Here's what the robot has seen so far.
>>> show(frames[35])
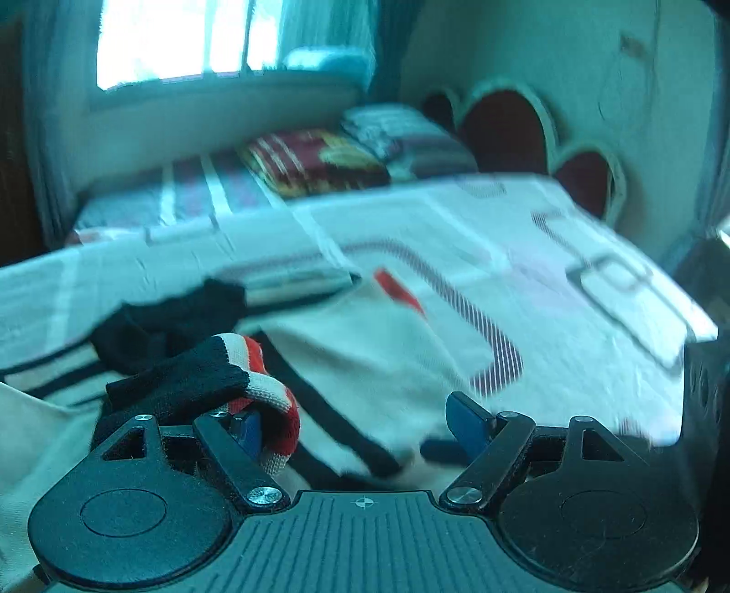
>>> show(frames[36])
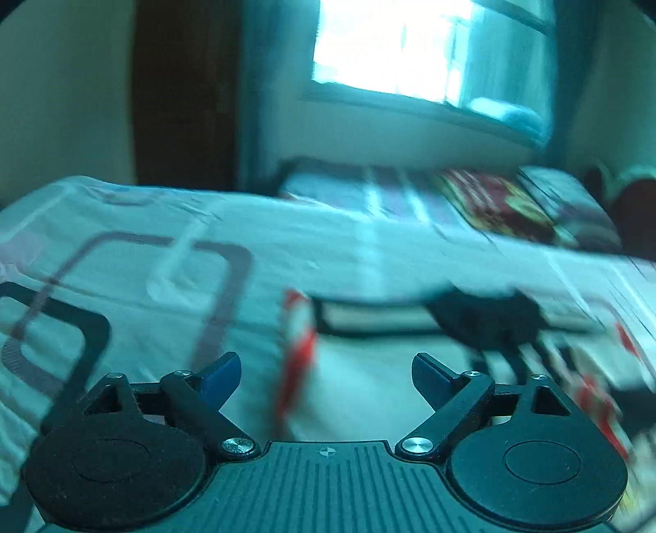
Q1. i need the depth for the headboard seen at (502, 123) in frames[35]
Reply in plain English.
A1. The depth is 1.456 meters.

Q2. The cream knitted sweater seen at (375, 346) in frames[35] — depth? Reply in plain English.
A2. Around 0.295 meters.

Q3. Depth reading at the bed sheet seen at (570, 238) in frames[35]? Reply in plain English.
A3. 0.575 meters.

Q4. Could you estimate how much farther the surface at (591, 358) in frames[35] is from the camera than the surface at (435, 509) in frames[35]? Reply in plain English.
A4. It's 0.283 meters farther away.

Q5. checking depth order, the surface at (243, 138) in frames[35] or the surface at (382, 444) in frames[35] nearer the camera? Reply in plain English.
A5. The surface at (382, 444) in frames[35], it seems.

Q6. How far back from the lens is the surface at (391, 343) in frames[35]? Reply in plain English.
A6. The camera is 0.298 meters from the surface at (391, 343) in frames[35].

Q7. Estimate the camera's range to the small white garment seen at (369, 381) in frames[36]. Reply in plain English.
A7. Around 0.210 meters.

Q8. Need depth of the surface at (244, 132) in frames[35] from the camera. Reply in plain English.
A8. Looks like 1.552 meters.

